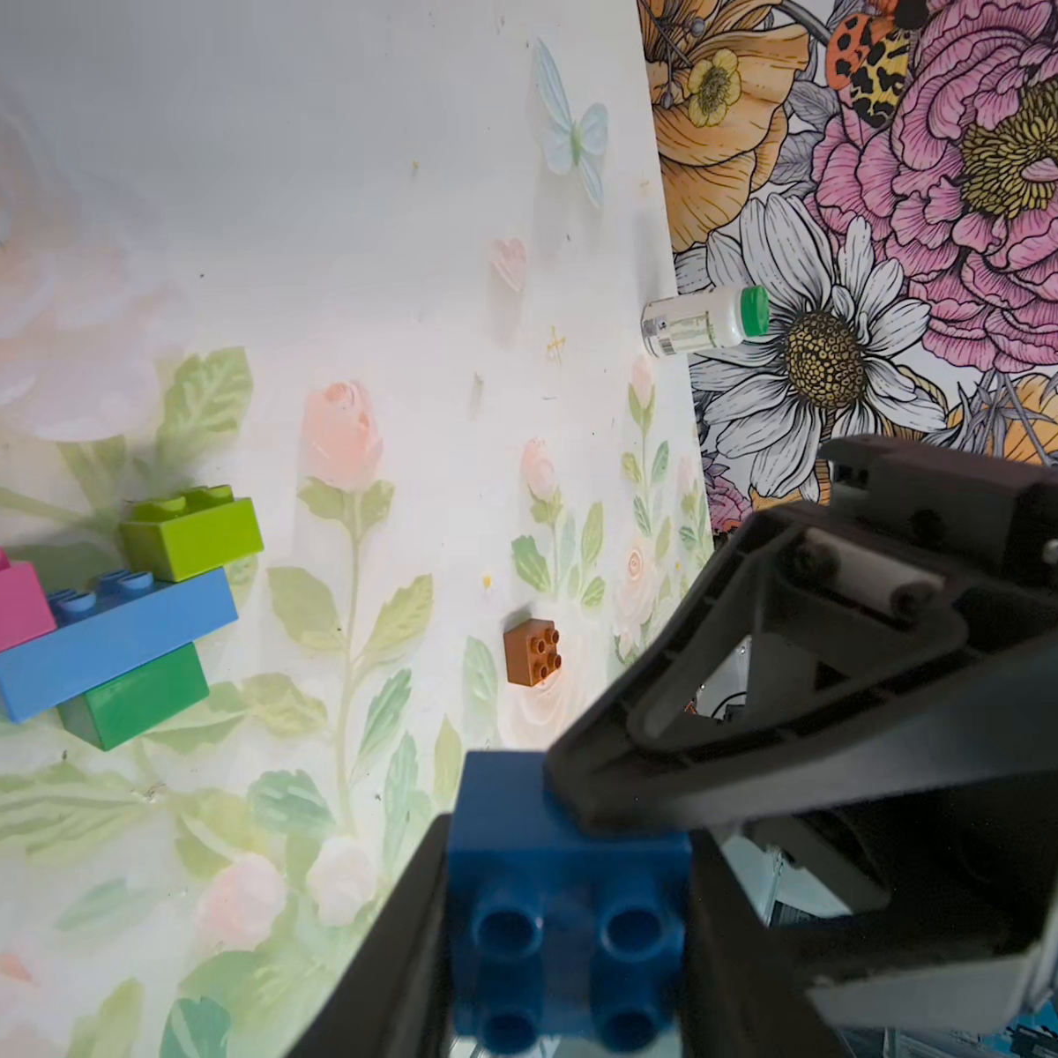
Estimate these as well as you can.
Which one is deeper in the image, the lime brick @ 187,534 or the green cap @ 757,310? The green cap
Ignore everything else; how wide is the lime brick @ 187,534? 2.7 cm
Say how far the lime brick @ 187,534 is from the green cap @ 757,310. 45.1 cm
